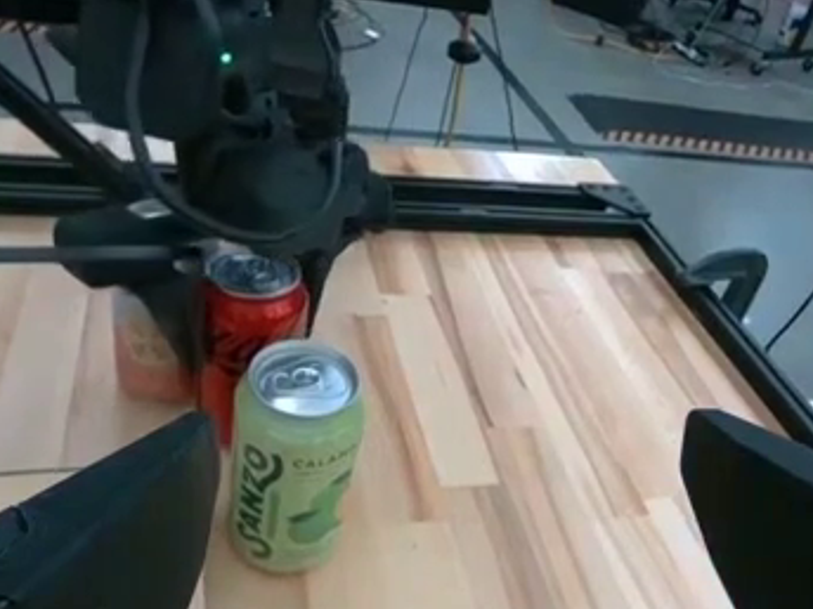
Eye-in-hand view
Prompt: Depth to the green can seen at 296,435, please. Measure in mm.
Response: 358 mm

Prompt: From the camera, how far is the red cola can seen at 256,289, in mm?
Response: 427 mm

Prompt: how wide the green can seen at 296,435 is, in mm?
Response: 60 mm

